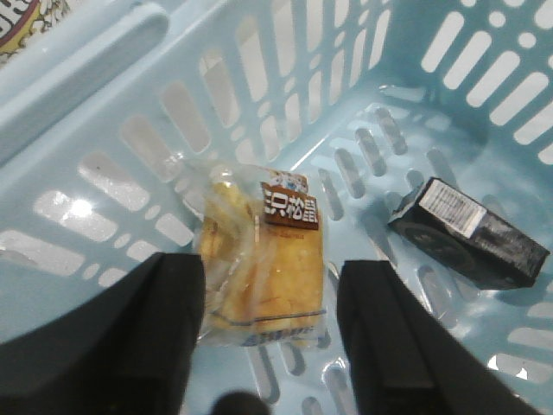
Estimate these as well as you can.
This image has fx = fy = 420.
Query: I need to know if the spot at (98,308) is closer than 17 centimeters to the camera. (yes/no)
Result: Yes
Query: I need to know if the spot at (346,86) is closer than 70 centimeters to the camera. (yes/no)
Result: Yes
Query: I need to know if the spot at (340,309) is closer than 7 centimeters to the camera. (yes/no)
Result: No
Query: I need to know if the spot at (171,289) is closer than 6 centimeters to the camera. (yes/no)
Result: No
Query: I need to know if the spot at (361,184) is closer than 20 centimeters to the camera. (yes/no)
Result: No
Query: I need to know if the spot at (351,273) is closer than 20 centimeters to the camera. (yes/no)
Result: Yes
